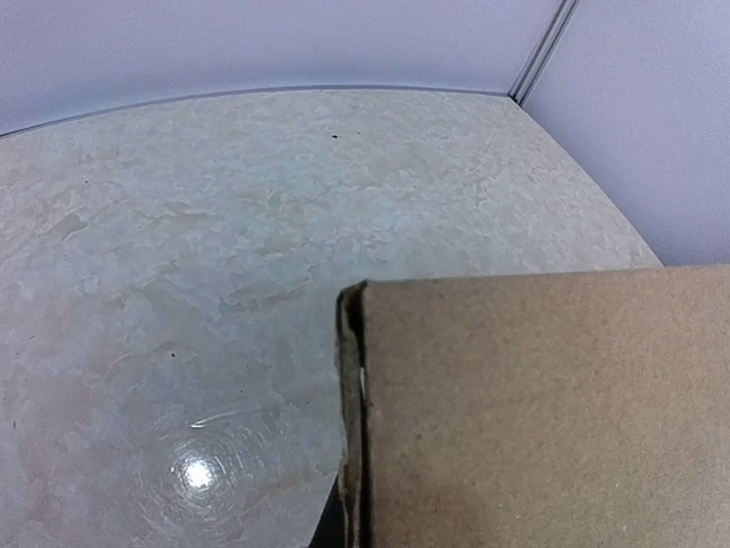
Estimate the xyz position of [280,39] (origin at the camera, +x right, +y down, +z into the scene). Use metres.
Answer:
(-0.121, -0.329, 0.490)

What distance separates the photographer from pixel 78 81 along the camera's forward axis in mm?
383

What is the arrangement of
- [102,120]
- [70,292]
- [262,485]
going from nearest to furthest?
1. [262,485]
2. [70,292]
3. [102,120]

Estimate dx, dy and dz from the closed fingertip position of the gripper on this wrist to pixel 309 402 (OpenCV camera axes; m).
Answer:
(-0.043, 0.042, 0.188)

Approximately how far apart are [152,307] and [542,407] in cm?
30.8

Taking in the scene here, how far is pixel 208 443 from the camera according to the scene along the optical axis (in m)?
0.24

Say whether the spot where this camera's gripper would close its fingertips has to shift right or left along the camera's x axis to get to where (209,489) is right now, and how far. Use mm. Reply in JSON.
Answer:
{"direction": "left", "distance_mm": 104}

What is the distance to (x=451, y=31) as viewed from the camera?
23.47 inches

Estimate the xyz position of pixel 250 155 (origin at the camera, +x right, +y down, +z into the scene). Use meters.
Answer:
(-0.129, -0.132, 0.423)

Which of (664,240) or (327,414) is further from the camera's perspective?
(664,240)

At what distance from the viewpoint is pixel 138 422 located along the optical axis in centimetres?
23.5

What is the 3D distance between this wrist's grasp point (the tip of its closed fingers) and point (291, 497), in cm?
18.0

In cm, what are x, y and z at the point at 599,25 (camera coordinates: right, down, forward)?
(44.9, -48.0, 58.2)

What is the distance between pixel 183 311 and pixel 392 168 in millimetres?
296

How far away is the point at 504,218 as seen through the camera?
1.568 feet

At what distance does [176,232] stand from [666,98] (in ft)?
2.51

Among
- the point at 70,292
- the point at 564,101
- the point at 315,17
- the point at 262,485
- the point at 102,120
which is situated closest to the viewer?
the point at 262,485

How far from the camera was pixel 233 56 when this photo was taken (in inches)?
18.84

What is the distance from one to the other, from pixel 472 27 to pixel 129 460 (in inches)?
30.11

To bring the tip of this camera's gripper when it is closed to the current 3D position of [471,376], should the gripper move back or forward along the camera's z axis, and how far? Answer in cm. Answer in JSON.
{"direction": "back", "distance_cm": 4.4}

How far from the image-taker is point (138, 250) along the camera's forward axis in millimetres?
315

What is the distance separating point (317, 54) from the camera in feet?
1.76

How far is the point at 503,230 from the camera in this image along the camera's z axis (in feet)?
1.52

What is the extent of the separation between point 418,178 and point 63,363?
1.369 feet

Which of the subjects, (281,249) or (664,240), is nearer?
(281,249)

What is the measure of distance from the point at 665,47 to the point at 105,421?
2.940 ft

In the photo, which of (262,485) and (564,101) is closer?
(262,485)
